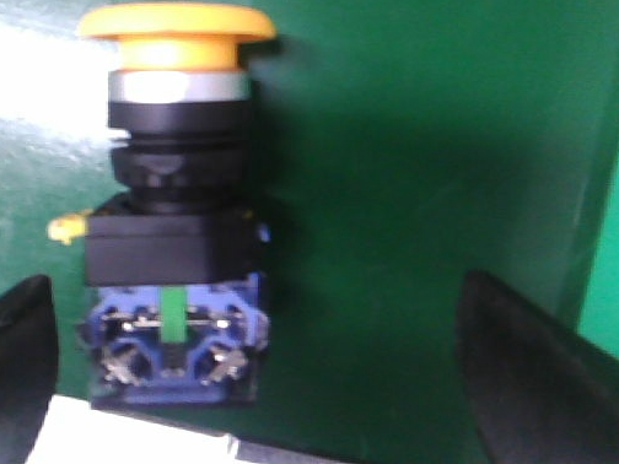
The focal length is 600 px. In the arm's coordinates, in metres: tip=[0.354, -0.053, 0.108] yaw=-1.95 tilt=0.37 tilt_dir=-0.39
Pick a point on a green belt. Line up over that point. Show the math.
Green belt: pixel (421, 120)
Where the gripper would land: (273, 321)
Error right in the picture: about 0.037 m
Error up in the picture: about 0.040 m
Picture right, in the arm's axes = (cos(yaw), sin(yaw)) = (cos(-1.95), sin(-1.95)) = (-0.370, -0.929)
Picture up, in the arm's axes = (-sin(yaw), cos(yaw)) = (0.929, -0.370)
Move = error right * picture right + error up * picture up = 0.037 * (-0.370, -0.929) + 0.040 * (0.929, -0.370) = (0.023, -0.049) m
New position = tip + move = (0.354, -0.053) + (0.023, -0.049) = (0.377, -0.102) m
Length of the move = sqrt(0.023^2 + (-0.049)^2) = 0.054 m
Lined up before the move (within 0.02 m)? 0.054 >= 0.02, so no
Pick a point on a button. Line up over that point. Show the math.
Button: pixel (173, 208)
Where the gripper would land: (273, 321)
Error right in the picture: about -0.018 m
Error up in the picture: about 0.023 m
Picture right, in the arm's axes = (cos(yaw), sin(yaw)) = (cos(-1.95), sin(-1.95)) = (-0.370, -0.929)
Picture up, in the arm's axes = (-sin(yaw), cos(yaw)) = (0.929, -0.370)
Move = error right * picture right + error up * picture up = -0.018 * (-0.370, -0.929) + 0.023 * (0.929, -0.370) = (0.028, 0.008) m
New position = tip + move = (0.354, -0.053) + (0.028, 0.008) = (0.382, -0.045) m
Length of the move = sqrt(0.028^2 + 0.008^2) = 0.029 m
Lined up before the move (within 0.02 m)? 0.029 >= 0.02, so no
